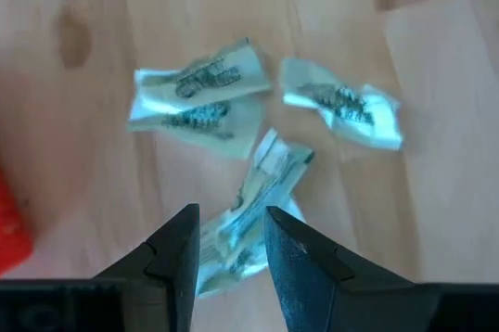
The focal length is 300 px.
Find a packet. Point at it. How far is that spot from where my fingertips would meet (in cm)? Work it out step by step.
Where the fingertips would meet: at (237, 222), depth ≈ 11.0 cm
Packet: at (358, 111), depth ≈ 13.7 cm
Forward = object depth − fingertip depth = 13.7 − 11.0 = 2.7 cm
Right of the fingertips ≈ 5.8 cm
Down from the fingertips ≈ -4.6 cm
Straight-line distance = √(forward² + right² + down²) = √(2.7² + 5.8² + (-4.6)²) = 7.9 cm
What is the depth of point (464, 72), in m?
0.14
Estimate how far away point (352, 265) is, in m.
0.07
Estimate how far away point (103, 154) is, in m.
0.15
